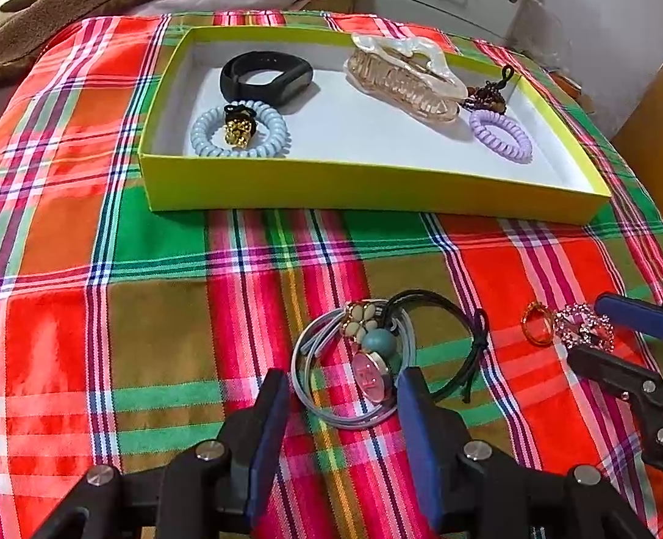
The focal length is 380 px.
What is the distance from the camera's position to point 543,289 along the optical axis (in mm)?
185

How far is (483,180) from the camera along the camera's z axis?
173 millimetres

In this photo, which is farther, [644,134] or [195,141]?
[644,134]

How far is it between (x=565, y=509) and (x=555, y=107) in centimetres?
40.2

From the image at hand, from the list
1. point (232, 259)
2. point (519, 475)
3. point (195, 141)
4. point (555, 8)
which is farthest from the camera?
point (555, 8)

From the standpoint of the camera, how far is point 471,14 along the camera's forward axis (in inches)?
27.80

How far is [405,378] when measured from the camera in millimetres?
113

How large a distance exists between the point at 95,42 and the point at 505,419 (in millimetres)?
402

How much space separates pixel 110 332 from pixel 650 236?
1.312ft

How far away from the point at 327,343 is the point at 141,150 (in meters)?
0.112

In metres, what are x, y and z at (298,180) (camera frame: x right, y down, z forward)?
(-0.014, -0.039, 0.161)

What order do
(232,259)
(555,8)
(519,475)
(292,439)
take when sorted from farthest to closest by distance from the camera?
(555,8) > (232,259) > (292,439) > (519,475)

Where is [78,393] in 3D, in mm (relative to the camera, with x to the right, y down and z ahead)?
(-96, 46, 112)

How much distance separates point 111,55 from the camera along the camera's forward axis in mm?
220

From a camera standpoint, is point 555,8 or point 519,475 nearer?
point 519,475

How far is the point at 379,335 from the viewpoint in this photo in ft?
0.452

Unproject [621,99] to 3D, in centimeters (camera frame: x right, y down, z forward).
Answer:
(108.4, -65.6, 98.9)

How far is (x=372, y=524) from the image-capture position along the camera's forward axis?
11.1 centimetres

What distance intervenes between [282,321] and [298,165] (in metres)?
0.065

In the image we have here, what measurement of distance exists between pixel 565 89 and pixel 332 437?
1.288 m

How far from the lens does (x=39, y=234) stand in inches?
5.57

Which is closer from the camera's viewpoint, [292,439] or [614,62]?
[292,439]

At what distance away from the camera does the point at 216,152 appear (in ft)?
0.582
